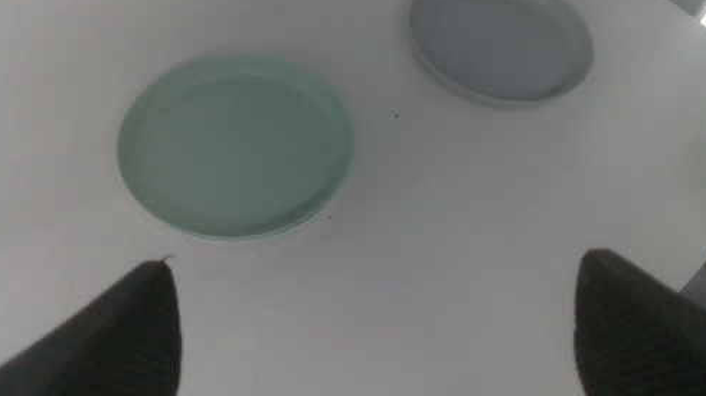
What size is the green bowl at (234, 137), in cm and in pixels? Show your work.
True size ~ 18.5 cm
Opposite edges: (118, 147), (352, 147)
Apparent size = 352 - 118 = 234 px
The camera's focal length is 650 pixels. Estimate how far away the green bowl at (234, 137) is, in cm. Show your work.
Depth = focal length * true size / apparent size = 650 * 18.5 / 234 = 51.4 cm
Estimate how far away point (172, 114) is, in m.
0.55
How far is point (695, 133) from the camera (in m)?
0.61
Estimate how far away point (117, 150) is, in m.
0.50
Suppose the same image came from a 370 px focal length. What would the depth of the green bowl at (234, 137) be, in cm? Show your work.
Depth = focal length * true size / apparent size = 370 * 18.5 / 234 = 29.3 cm
